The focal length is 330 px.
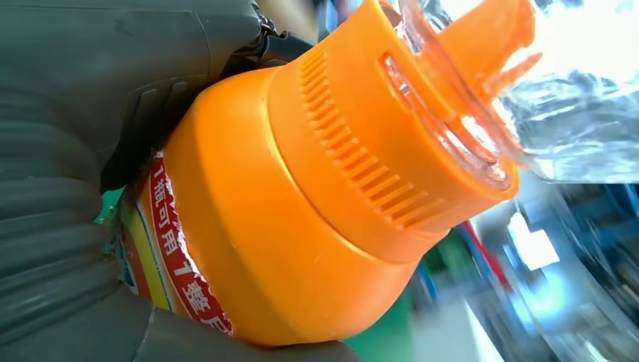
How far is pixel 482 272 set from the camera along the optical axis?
286.4cm
